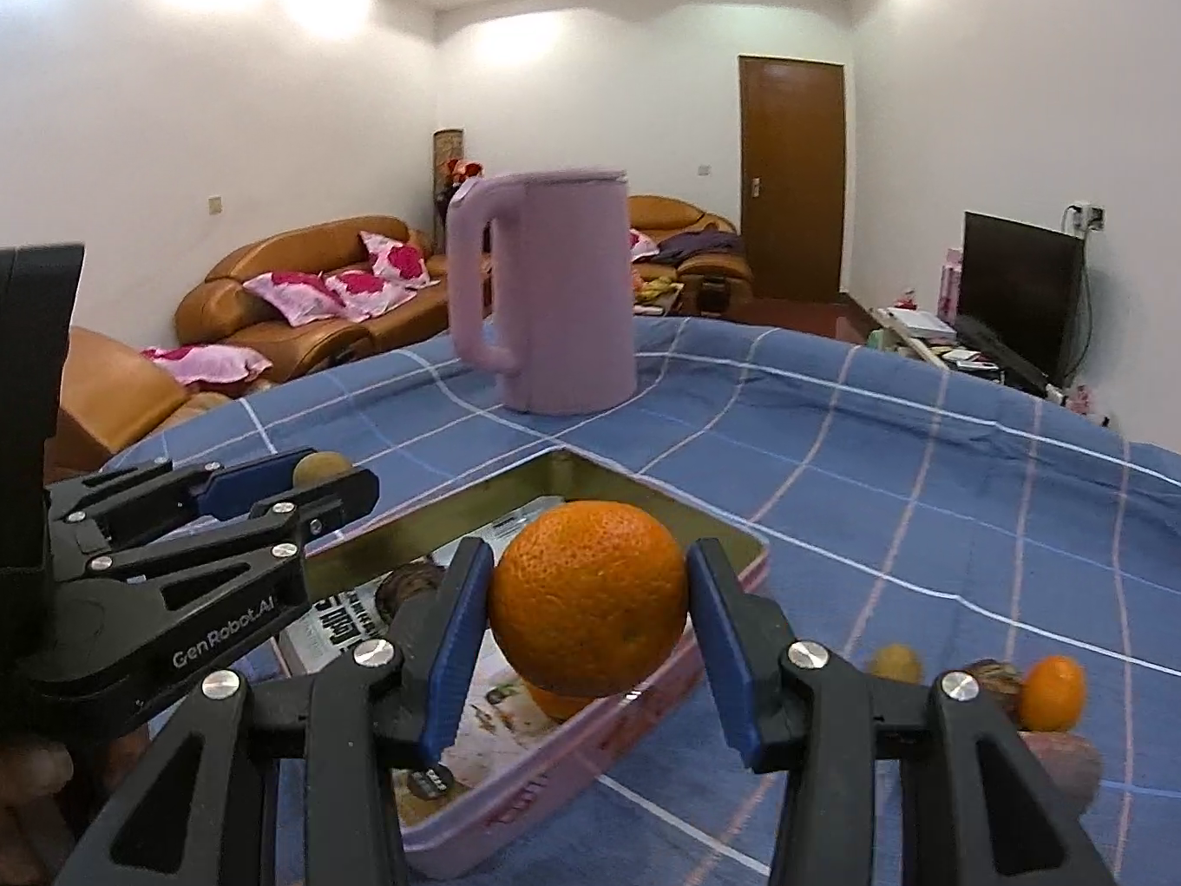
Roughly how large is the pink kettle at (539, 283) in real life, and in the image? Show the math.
Real size ~ 20.8 cm
Edge pixels: (534, 173), (546, 413)
Apparent size = sqrt((546 - 534)**2 + (413 - 173)**2) = 240 px
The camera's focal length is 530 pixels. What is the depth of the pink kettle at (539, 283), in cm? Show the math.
Depth = focal length * real size / apparent size = 530 * 20.8 / 240 = 45.9 cm
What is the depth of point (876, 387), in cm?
39.5
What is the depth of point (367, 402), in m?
0.468
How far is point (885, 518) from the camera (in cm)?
30.8
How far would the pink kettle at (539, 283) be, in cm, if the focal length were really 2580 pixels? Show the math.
Depth = focal length * real size / apparent size = 2580 * 20.8 / 240 = 223.6 cm
